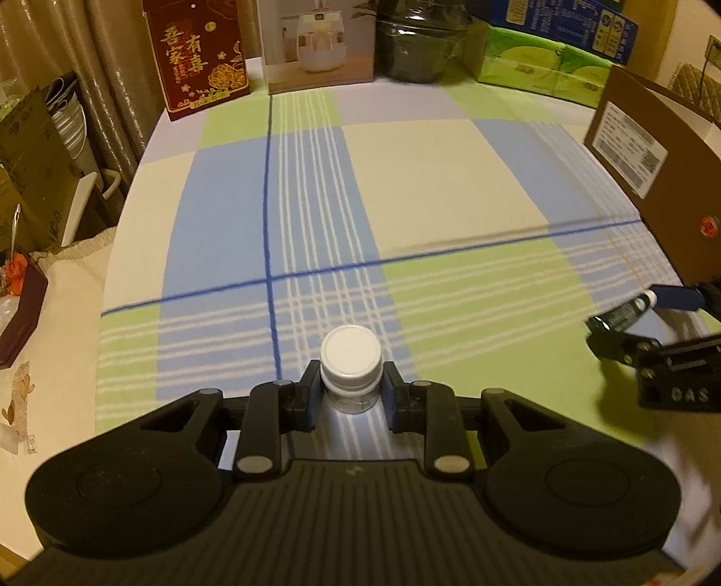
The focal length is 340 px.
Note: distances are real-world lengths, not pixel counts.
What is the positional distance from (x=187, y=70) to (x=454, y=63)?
0.389m

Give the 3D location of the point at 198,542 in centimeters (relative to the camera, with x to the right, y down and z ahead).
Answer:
(-2.5, 4.0, 3.8)

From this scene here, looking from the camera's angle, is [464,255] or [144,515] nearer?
[144,515]

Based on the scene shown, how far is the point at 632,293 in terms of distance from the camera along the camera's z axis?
0.199m

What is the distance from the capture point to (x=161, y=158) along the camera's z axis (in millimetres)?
279

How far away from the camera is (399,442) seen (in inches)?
5.95

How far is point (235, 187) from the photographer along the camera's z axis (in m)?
0.251

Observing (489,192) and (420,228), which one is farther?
(489,192)

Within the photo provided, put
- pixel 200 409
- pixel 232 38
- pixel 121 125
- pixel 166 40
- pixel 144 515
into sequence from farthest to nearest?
pixel 121 125 → pixel 232 38 → pixel 166 40 → pixel 200 409 → pixel 144 515

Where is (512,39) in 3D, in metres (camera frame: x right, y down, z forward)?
(0.212, -0.331, 0.320)

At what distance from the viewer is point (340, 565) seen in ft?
0.121

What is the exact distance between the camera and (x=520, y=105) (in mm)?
357

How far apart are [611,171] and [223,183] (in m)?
0.403

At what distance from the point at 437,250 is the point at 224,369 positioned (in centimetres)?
15.2

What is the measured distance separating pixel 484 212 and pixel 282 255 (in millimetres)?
153

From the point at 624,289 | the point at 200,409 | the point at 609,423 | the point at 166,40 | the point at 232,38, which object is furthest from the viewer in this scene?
the point at 232,38

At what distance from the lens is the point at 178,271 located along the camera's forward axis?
206 millimetres

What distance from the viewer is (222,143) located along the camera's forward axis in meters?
0.288

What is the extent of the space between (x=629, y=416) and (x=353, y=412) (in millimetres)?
175

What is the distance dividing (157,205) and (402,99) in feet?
0.924

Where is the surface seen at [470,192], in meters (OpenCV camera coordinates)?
(0.094, -0.077, 0.252)

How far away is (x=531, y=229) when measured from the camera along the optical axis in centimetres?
23.2

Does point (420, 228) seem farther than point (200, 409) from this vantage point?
Yes
